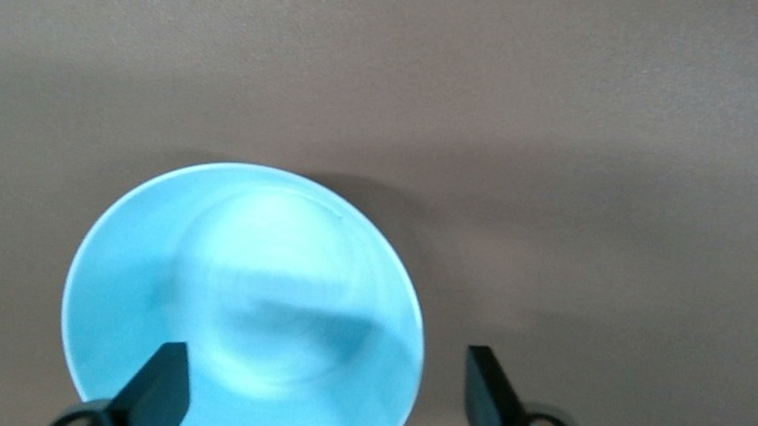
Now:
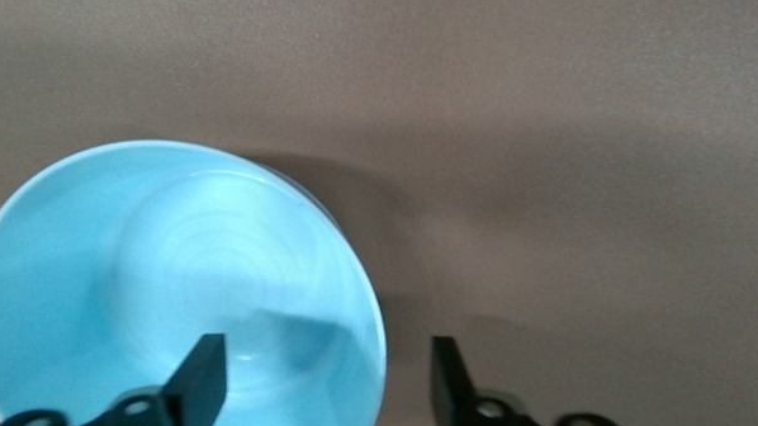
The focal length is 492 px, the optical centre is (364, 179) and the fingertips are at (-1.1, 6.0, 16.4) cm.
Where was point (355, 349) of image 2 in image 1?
[390, 345]
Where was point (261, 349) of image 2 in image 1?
[304, 345]
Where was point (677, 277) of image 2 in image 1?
[670, 279]
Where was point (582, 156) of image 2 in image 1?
[585, 175]
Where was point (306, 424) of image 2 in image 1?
[345, 413]
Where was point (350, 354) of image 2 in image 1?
[386, 349]
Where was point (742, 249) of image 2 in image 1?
[726, 255]
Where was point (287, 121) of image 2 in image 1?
[330, 144]
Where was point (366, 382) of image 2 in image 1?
[402, 375]
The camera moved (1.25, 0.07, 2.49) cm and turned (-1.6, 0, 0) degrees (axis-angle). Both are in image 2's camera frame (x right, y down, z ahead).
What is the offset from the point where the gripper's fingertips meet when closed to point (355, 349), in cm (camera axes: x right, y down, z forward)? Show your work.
Match in image 1: (390, 345)
Lens distortion: small
Without the rotation = (390, 345) rotated by (1.6, 0, 0) degrees = (390, 330)
Shift in x = 390 - 355 = 35 px
Pixels from centre = 390 - 364 = 26 px
Depth = (focal length × move right - pixels from centre × move ahead) / shift = (492 × 1.25 - 26 × 2.49) / 35 = (615 - 64.74) / 35 = 550.26 / 35 = 15.7 cm
Right of the camera = (x - centre x) × depth / focal length = (355 - 364) × 15.7 / 492 = -0.3 cm
Down from the camera = (y - centre y) × depth / focal length = (349 - 179) × 15.7 / 492 = 5.4 cm
From the fingertips = (right, down, depth) - fingertips = (-0.3, 5.4, 15.7) - (-1.1, 6.0, 16.4) = (0.8, -0.6, -0.7) cm
Would closing now pinch that exact spot? yes
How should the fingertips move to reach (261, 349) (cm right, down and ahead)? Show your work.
Match in image 1: (304, 345)
Lens distortion: small
Without the rotation = (304, 345) rotated by (1.6, 0, 0) degrees = (305, 330)
Shift in x = 305 - 261 = 44 px
Pixels from centre = 305 - 364 = -59 px
Depth = (focal length × move right - pixels from centre × move ahead) / shift = (492 × 1.25 - (-59) × 2.49) / 44 = (615 - (-146.91)) / 44 = 761.91 / 44 = 17.3 cm
Right of the camera = (x - centre x) × depth / focal length = (261 - 364) × 17.3 / 492 = -3.6 cm
Down from the camera = (y - centre y) × depth / focal length = (349 - 179) × 17.3 / 492 = 6.0 cm
From the fingertips = (right, down, depth) - fingertips = (-3.6, 6.0, 17.3) - (-1.1, 6.0, 16.4) = (-2.5, 0.0, 0.9) cm
Would closing now pinch that exact spot? maybe
